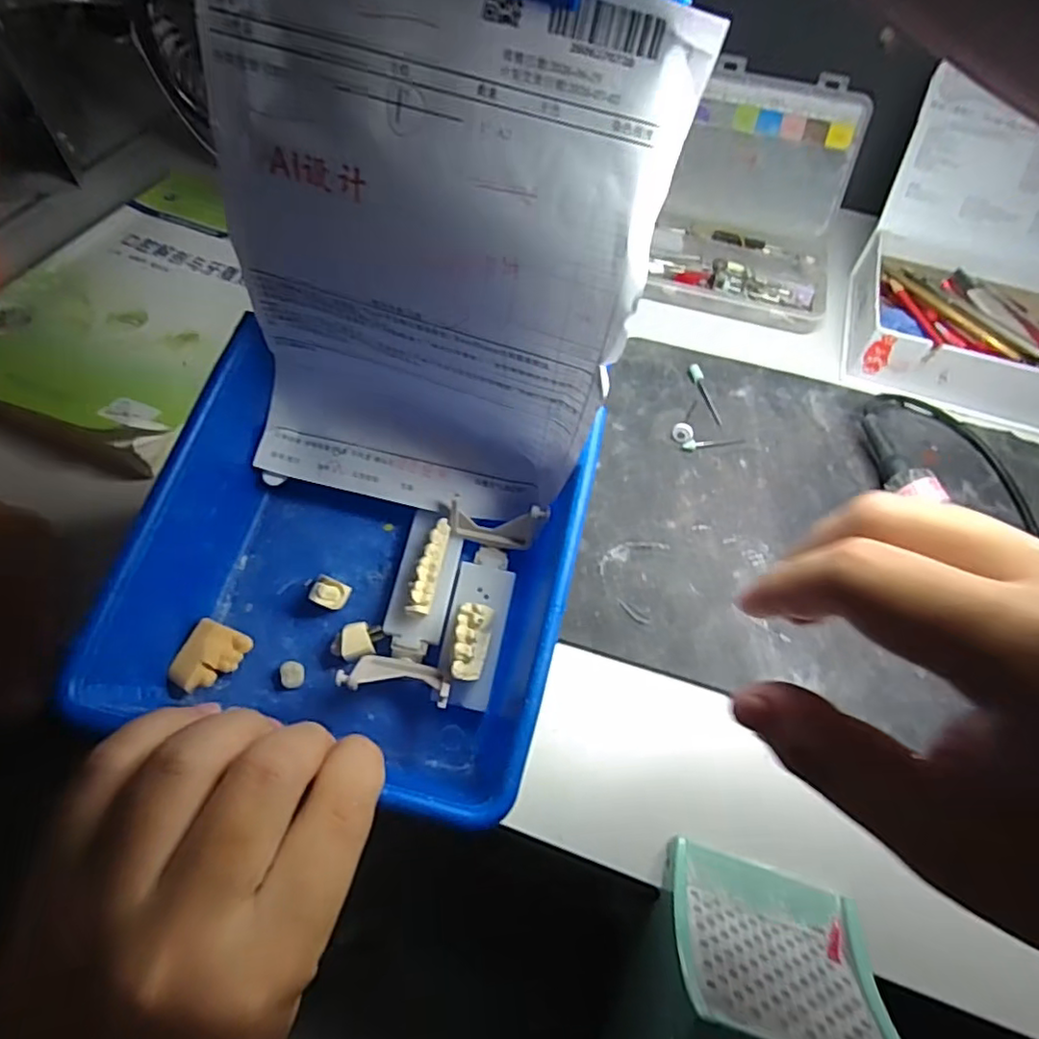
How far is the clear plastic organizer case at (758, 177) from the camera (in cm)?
47.4
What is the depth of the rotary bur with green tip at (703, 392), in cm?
40.8
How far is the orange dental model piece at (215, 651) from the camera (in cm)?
25.6
